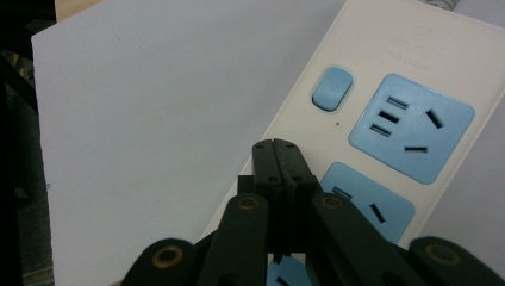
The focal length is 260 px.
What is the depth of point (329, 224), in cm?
6.2
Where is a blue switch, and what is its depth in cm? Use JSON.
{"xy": [334, 86], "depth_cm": 10.7}
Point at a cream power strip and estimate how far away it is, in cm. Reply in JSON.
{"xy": [393, 98], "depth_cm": 10.2}
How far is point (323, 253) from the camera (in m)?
0.066
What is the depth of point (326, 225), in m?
0.061
